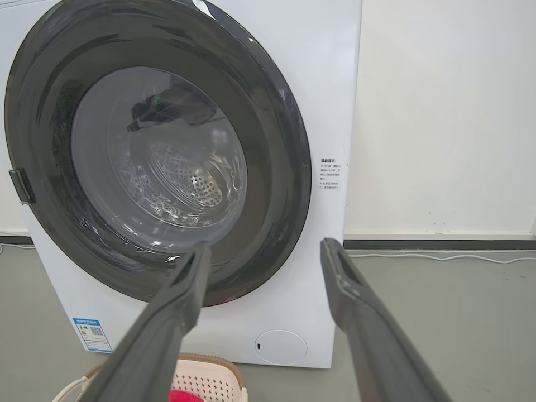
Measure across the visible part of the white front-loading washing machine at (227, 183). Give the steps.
True span ≈ 54.6 cm
Edges: (13, 183), (346, 183)
Apparent span = 346 - 13 = 333 px
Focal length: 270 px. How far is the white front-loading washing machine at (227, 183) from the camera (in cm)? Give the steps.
Depth = focal length · true span / apparent span = 270 · 54.6 / 333 = 44.3 cm
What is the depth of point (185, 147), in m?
0.46
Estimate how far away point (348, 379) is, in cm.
60.2
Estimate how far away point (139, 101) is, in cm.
41.5
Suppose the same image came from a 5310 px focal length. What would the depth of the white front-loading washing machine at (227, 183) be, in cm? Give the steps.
Depth = focal length · true span / apparent span = 5310 · 54.6 / 333 = 870.6 cm
